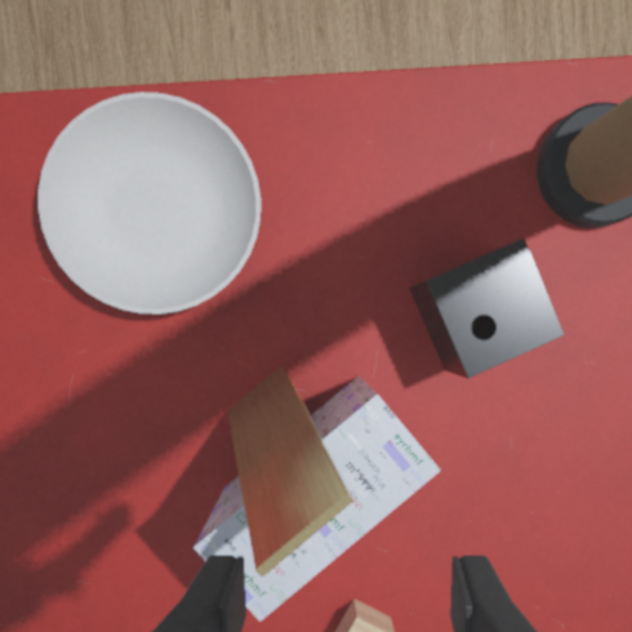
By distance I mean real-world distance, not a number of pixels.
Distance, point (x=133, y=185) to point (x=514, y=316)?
Roughly 11.3 inches.

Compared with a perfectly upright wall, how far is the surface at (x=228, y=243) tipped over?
Roughly 51°.

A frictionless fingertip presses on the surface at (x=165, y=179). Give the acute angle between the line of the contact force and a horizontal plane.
Roughly 90°.

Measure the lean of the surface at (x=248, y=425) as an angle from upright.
Roughly 16°.

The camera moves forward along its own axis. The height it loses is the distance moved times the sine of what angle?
Roughly 89°.

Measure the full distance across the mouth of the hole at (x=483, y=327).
Roughly 0.7 inches.

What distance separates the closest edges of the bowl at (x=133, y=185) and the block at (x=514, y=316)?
Roughly 4.6 inches.

